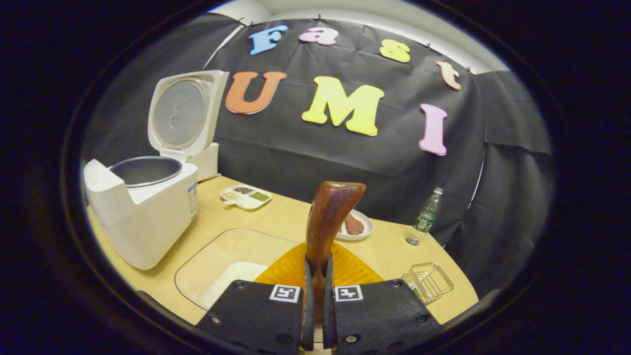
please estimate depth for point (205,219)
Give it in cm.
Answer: About 32.3 centimeters.
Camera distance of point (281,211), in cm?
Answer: Point (281,211) sits about 49.8 centimeters away.
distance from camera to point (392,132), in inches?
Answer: About 25.5 inches.
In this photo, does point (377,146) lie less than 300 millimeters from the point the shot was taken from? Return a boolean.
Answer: False
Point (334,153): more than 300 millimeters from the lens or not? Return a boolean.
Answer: True
